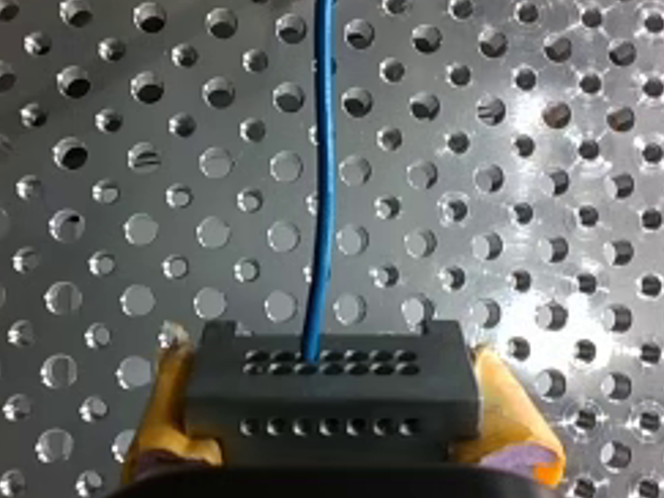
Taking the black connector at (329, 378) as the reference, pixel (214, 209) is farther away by 0.114 m.
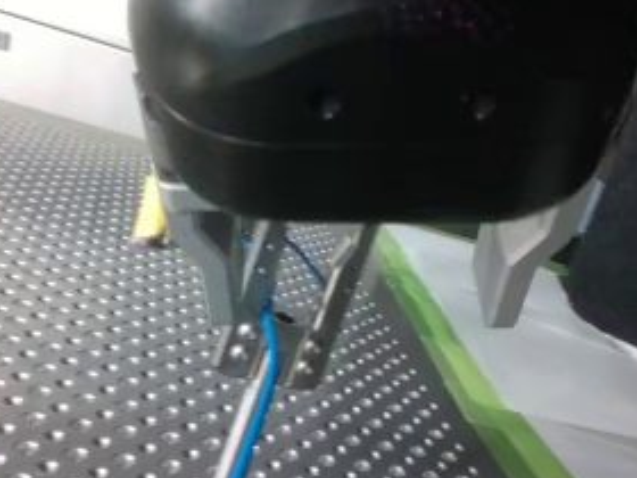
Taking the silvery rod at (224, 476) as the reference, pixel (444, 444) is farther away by 0.189 m.
